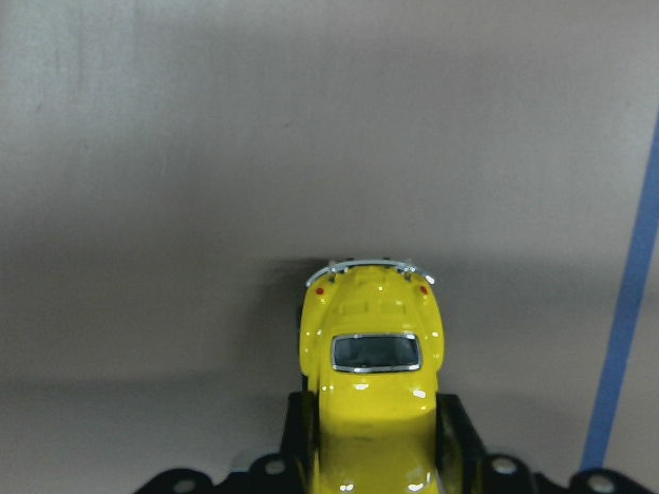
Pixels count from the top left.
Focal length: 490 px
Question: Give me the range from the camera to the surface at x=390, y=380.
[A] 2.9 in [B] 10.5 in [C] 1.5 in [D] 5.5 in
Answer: D

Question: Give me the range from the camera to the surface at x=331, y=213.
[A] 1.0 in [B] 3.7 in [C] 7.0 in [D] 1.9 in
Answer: C

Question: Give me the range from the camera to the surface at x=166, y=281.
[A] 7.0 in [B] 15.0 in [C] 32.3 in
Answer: A

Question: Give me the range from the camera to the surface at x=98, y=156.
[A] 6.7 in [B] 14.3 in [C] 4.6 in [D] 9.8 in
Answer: A

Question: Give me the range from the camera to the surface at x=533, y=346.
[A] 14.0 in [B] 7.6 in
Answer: B

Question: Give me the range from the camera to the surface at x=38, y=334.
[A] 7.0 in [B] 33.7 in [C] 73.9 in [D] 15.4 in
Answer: A

